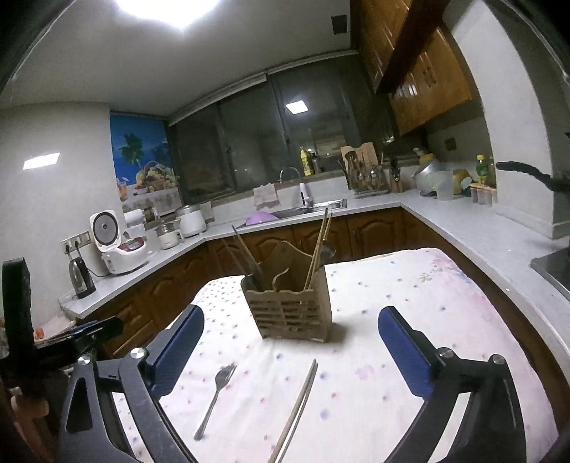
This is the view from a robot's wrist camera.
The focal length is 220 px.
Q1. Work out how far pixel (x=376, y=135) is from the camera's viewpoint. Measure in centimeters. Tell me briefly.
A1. The estimated depth of pixel (x=376, y=135) from the camera is 171 centimeters.

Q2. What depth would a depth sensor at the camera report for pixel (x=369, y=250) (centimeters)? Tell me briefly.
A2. The range from the camera to pixel (x=369, y=250) is 136 centimeters.

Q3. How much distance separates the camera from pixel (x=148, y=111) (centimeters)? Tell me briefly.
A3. Measured from the camera, pixel (x=148, y=111) is 173 centimeters away.

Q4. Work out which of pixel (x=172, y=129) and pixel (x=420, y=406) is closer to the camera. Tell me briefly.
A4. Pixel (x=172, y=129) and pixel (x=420, y=406) differ in depth, and the closer of them is pixel (x=420, y=406).

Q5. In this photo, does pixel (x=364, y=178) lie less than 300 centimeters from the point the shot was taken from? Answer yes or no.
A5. Yes.

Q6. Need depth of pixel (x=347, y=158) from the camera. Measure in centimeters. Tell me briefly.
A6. The z-distance from the camera to pixel (x=347, y=158) is 156 centimeters.

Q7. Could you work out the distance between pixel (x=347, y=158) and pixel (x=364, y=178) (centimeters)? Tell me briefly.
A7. Going straight from pixel (x=347, y=158) to pixel (x=364, y=178) covers 21 centimeters.

